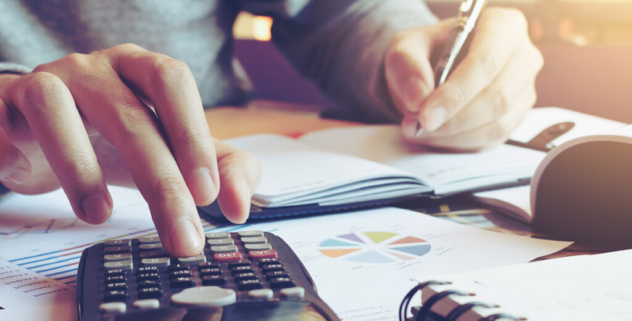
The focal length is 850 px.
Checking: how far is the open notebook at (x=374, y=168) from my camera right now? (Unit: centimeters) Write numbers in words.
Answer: Sixty-six centimetres.
